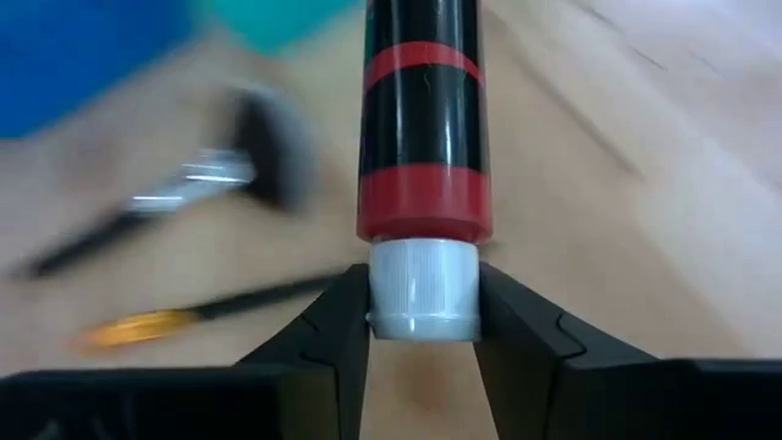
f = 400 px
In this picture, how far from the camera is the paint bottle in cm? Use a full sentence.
The scene depth at the paint bottle is 9.0 centimetres.
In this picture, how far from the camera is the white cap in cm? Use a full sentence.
The scene depth at the white cap is 8.9 centimetres.
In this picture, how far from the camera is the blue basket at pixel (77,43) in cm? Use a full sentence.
The scene depth at the blue basket at pixel (77,43) is 19.0 centimetres.
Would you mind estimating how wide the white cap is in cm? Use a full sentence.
The width of the white cap is 2.5 centimetres.
